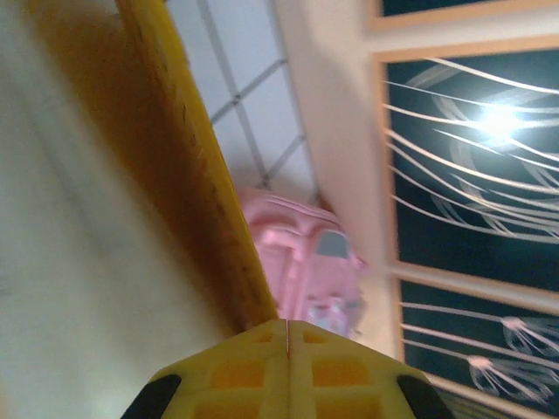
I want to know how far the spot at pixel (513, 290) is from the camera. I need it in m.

0.465 meters

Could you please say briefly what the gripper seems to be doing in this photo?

Hovering near a surface's edge, holding nothing visible

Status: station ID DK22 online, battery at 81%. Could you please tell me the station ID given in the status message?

DK22

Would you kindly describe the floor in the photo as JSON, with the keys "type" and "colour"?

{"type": "tiled", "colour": "white"}

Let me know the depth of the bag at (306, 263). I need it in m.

0.383 meters

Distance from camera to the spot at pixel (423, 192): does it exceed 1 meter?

no

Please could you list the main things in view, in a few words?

Pink bag, yellow gripper, yellow-edged surface, tiled floor, dark panels with pale lines

